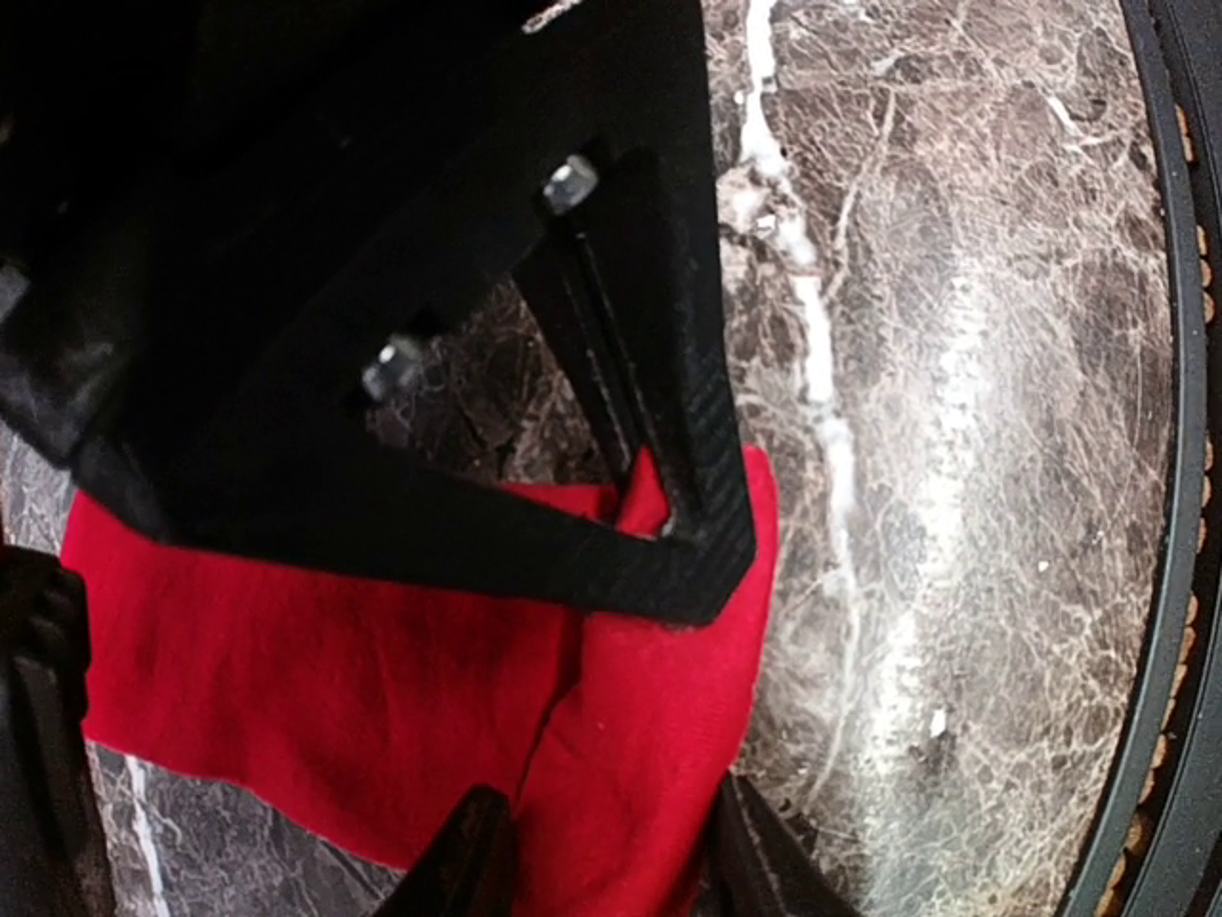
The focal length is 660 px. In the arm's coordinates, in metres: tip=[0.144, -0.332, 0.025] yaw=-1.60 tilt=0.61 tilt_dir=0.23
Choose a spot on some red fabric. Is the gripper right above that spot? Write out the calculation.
Red fabric: at (354, 702)
Where the gripper would land: (609, 802)
Offset right in the image ≈ -0.049 m
Offset up in the image ≈ 0.012 m
Image right, in the arm's axes = (cos(yaw), sin(yaw)) = (cos(-1.60), sin(-1.60)) = (-0.029, -1.000)
Image up, in the arm's axes = (-sin(yaw), cos(yaw)) = (1.000, -0.029)
Move = offset right × image right + offset up × image up = -0.049 × (-0.029, -1.000) + 0.012 × (1.000, -0.029) = (0.013, 0.049) m
Goal = tip + move = (0.144, -0.332) + (0.013, 0.049) = (0.157, -0.283) m
Distance to move = √(0.013² + 0.049²) = 0.051 m
Lined up (within 0.02 m)? 0.051 ≥ 0.02, so no
